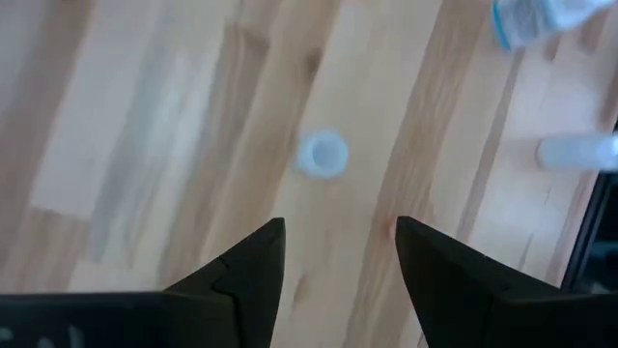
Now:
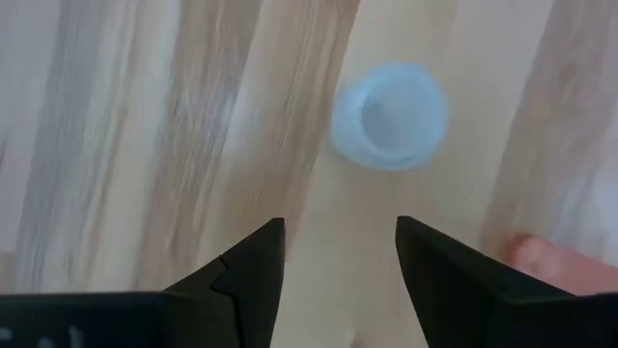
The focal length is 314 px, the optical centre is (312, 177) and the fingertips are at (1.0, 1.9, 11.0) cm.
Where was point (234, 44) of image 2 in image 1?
[242, 104]
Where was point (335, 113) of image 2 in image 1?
[298, 149]
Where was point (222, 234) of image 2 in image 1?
[228, 215]
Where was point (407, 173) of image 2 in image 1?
[333, 180]
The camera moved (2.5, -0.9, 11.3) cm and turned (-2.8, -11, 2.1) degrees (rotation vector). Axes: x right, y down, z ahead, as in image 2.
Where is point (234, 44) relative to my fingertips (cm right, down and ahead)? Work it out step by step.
In image 1: (242, 104)
Lens distortion: small
With the camera's turn undone = (242, 104) rotated by (2.8, 11, -2.1) degrees = (300, 91)
Disparity in x = 300 − 234 = 66 px
Pixels from centre = 300 − 312 = -12 px
Depth = (focal length × move right − pixels from centre × move ahead) ÷ disparity = (314 × 2.5 − (-12) × 11.3) ÷ 66 = (785 − (-135.6)) ÷ 66 = 920.6 ÷ 66 = 13.9 cm
Right of the camera = (x − centre x) × depth ÷ focal length = (234 − 312) × 13.9 ÷ 314 = -3.5 cm
Down from the camera = (y − centre y) × depth ÷ focal length = (44 − 177) × 13.9 ÷ 314 = -5.9 cm
From the fingertips = (right, down, depth) − fingertips = (-3.5, -5.9, 13.9) − (1.0, 1.9, 11.0) = (-4.5, -7.8, 2.9) cm
If I closed now, would that point be between the fingertips? no
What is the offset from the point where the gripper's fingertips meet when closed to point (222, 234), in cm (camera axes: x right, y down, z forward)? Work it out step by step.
In image 1: (228, 215)
Lens distortion: small
With the camera's turn undone = (228, 215) rotated by (2.8, 11, -2.1) degrees = (292, 200)
Disparity in x = 292 − 222 = 70 px
Pixels from centre = 292 − 312 = -20 px
Depth = (focal length × move right − pixels from centre × move ahead) ÷ disparity = (314 × 2.5 − (-20) × 11.3) ÷ 70 = (785 − (-226)) ÷ 70 = 1011 ÷ 70 = 14.4 cm
Right of the camera = (x − centre x) × depth ÷ focal length = (222 − 312) × 14.4 ÷ 314 = -4.1 cm
Down from the camera = (y − centre y) × depth ÷ focal length = (234 − 177) × 14.4 ÷ 314 = 2.6 cm
From the fingertips = (right, down, depth) − fingertips = (-4.1, 2.6, 14.4) − (1.0, 1.9, 11.0) = (-5.1, 0.7, 3.4) cm
If I closed now, would that point be between the fingertips? no
